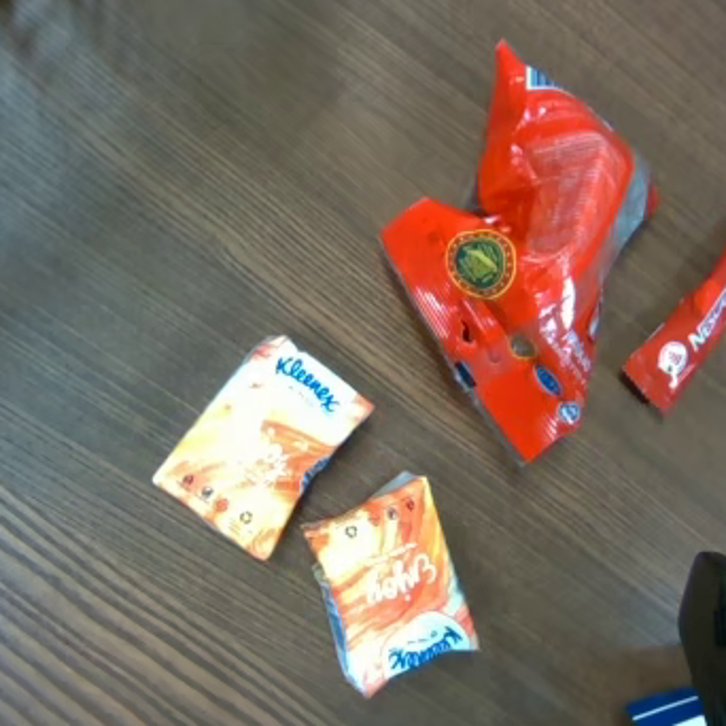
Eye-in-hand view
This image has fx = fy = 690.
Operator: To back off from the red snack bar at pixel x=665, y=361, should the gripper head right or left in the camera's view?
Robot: left
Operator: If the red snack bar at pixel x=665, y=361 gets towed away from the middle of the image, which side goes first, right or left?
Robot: right
